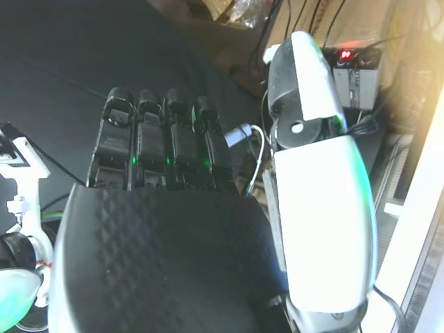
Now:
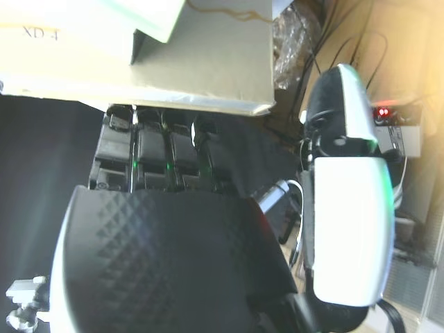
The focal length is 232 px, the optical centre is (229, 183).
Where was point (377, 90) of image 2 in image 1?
[343, 30]
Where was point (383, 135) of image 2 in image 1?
[343, 80]
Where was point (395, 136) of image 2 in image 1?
[353, 82]
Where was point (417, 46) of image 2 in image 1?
out of view
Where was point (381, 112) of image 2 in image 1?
[344, 54]
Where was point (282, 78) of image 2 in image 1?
[250, 12]
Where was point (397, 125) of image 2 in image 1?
[356, 69]
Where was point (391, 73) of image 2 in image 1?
[359, 12]
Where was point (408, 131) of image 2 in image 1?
[366, 77]
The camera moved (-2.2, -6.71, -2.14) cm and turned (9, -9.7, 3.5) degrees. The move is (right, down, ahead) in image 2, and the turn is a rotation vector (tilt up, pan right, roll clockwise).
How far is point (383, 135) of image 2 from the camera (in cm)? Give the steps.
In image 1: (343, 80)
Lens distortion: small
Corrected for the turn = (343, 80) rotated by (-9, 9.7, -3.5) degrees = (382, 105)
Shift in y = 105 − 135 = -30 px
Pixels from centre = 105 − 183 = -78 px
Depth = (focal length × move down − pixels from centre × move ahead) ÷ shift = (232 × (-6.71) − (-78) × (-2.14)) ÷ (-30) = (-1556.72 − 166.92) ÷ (-30) = -1723.64 ÷ (-30) = 57.5 cm
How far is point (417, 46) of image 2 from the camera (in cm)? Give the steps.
In image 1: out of view, so can't triangulate
Depth ≈ 49.0 cm
